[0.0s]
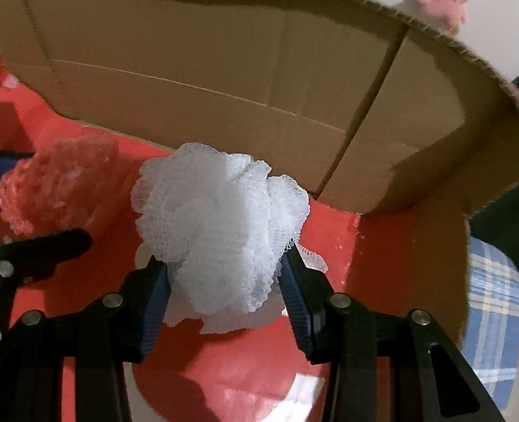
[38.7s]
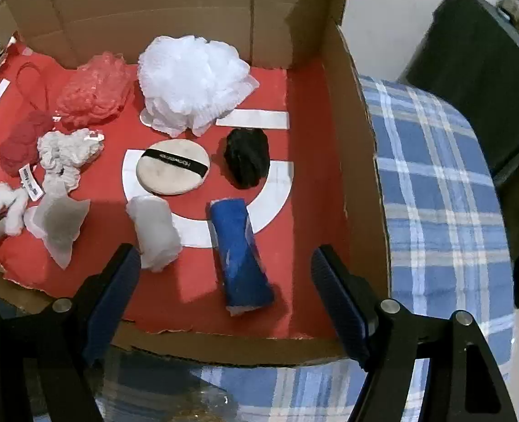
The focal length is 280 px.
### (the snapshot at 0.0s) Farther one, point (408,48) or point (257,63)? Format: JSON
{"result": "point (257,63)"}

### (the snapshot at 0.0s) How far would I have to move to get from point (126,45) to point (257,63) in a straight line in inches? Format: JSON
{"result_in": 2.9}

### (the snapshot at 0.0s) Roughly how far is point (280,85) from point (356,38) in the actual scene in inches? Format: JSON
{"result_in": 1.7}

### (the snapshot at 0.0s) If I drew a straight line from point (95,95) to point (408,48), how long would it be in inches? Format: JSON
{"result_in": 7.6}

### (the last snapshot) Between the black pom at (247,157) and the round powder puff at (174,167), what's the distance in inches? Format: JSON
{"result_in": 2.2}

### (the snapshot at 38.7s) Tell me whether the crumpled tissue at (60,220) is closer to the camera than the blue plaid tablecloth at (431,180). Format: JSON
{"result": true}

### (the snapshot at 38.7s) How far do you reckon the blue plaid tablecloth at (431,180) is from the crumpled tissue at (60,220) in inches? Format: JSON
{"result_in": 12.2}

